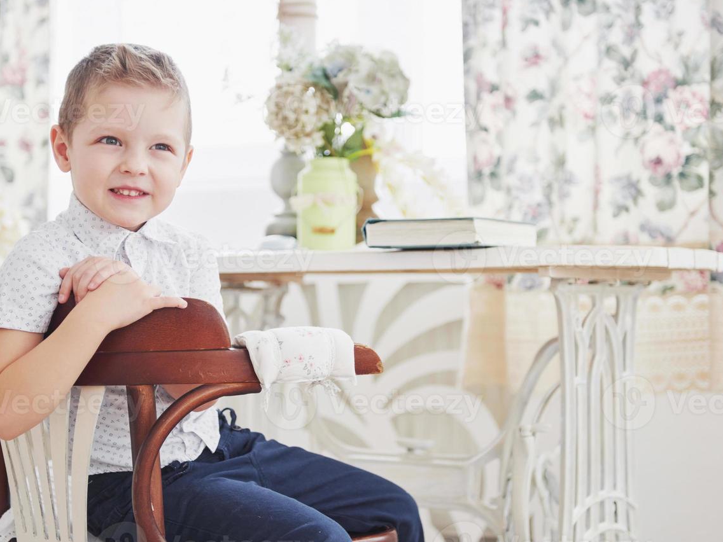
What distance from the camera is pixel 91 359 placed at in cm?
76

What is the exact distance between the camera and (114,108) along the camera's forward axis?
0.92 meters

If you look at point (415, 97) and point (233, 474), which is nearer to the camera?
point (233, 474)

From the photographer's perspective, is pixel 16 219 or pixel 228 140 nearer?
pixel 16 219

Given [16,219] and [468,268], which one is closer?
[468,268]

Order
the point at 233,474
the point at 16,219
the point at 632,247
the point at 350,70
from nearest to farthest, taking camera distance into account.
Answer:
the point at 233,474 → the point at 632,247 → the point at 350,70 → the point at 16,219

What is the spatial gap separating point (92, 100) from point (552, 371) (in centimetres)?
120

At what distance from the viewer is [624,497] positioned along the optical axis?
142 centimetres

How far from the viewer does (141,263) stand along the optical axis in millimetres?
1007

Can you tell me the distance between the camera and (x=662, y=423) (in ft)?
5.96

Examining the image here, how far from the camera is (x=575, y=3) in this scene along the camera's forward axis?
1.77 metres

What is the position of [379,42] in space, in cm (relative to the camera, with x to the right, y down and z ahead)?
(4, -56, 207)

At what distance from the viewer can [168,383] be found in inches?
29.0

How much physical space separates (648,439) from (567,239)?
1.54 feet

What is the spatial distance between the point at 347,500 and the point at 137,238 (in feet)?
1.32

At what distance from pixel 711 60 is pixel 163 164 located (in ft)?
4.12

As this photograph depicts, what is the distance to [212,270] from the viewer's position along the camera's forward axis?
1086 millimetres

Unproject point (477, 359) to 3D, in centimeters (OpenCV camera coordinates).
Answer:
(25, 19, 184)

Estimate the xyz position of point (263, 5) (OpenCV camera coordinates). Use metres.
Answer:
(-0.26, -0.69, 2.18)

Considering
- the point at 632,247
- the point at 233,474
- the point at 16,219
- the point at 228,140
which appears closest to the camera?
the point at 233,474

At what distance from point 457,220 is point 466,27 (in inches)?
30.8

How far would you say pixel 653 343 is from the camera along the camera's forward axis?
5.74 feet

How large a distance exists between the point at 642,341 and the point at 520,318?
25 centimetres
